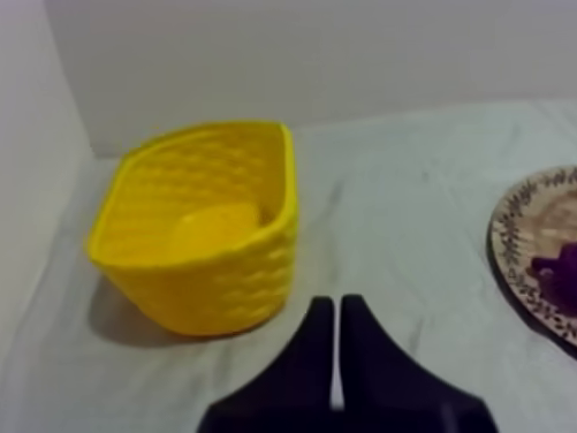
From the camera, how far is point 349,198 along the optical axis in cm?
55.8

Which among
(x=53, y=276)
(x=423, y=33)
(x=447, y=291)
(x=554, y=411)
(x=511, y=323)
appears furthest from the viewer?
(x=423, y=33)

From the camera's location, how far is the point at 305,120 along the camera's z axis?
726 mm

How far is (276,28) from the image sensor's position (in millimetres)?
638

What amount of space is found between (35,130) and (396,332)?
0.54 meters

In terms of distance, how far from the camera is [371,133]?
26.98 inches

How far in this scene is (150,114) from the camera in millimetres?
706

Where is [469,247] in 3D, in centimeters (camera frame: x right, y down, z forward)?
(19.6, 3.3, 45.6)

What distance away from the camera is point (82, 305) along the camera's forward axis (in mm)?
471

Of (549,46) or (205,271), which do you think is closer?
(205,271)

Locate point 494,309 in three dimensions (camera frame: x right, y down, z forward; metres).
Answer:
(0.194, 0.088, 0.384)

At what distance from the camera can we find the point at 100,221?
15.89 inches

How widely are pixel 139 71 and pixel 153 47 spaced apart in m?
0.05

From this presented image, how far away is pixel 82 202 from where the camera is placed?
640 mm

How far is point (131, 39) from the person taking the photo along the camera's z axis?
0.63m

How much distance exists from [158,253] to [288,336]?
0.19 metres

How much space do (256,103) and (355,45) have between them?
183mm

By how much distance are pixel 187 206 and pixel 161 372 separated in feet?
0.75

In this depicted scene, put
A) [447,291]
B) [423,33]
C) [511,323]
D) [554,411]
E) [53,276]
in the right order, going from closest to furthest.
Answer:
[554,411]
[511,323]
[447,291]
[53,276]
[423,33]

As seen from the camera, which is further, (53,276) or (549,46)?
(549,46)

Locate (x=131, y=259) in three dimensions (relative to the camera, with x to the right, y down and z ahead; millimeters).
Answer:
(-163, 44, 441)

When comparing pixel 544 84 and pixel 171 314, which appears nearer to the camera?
pixel 171 314

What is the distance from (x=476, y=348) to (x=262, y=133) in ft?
1.07
